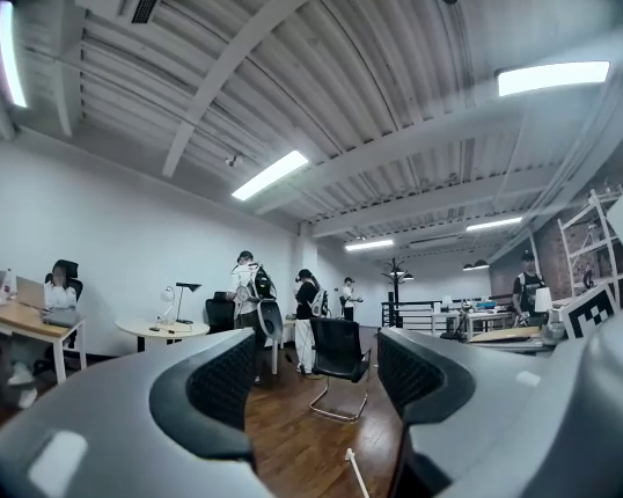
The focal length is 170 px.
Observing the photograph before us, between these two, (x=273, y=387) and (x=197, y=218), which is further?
(x=197, y=218)

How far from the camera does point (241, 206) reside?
302.0 cm

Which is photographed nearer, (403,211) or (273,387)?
(273,387)

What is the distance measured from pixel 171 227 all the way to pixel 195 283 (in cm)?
86.7

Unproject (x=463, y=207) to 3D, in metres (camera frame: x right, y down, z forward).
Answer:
(3.315, -0.894, 3.012)

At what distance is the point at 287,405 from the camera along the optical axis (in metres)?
1.385

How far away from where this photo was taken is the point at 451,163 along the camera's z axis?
6.350 ft

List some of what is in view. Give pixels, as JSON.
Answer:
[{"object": "dustpan handle", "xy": [363, 488]}]

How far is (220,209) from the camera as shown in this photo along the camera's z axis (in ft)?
8.871

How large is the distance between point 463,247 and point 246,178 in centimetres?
550.4

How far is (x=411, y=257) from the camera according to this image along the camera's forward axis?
16.038 ft

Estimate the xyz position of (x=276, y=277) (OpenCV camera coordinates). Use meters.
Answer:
(-0.725, 0.582, 3.523)

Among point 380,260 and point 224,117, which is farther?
point 380,260

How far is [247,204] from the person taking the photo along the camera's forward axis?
312.0cm

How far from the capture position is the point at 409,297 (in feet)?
15.389

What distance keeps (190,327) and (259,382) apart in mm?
1070

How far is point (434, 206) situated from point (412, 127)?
1.567 metres

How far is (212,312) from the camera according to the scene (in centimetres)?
228.3
